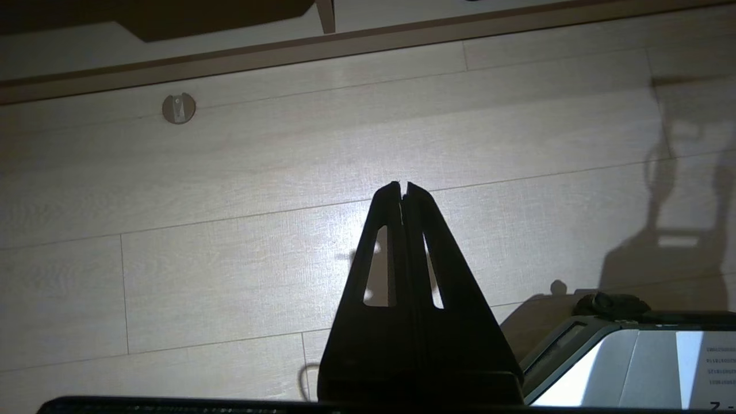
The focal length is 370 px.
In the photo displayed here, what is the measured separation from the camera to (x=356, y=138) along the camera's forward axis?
24.73 inches

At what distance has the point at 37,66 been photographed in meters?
0.579

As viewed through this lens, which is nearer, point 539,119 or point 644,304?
point 644,304

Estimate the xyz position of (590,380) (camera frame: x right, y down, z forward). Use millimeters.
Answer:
(208, 159, 348)

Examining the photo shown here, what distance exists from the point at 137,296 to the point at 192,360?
0.141 m

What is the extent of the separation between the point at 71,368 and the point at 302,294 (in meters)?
0.399

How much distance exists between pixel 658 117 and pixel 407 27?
1.445 ft

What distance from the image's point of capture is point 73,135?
64.2cm

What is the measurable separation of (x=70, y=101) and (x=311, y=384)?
0.634 meters

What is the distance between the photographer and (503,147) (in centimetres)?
62.0

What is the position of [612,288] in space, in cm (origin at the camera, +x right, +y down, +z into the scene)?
(38.8, 12.2, 59.3)

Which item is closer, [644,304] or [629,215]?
[644,304]

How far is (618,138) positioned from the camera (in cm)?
61.6

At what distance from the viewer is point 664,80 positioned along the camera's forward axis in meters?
0.622

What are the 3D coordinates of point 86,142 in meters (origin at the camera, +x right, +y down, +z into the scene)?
(-0.485, -0.120, 0.641)

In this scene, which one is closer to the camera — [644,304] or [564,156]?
[644,304]

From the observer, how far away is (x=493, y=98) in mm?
628

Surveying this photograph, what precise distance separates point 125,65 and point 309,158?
31.6cm

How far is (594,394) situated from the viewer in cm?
34.7

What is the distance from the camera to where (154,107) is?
25.25 inches

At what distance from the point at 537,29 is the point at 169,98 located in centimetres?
63.7
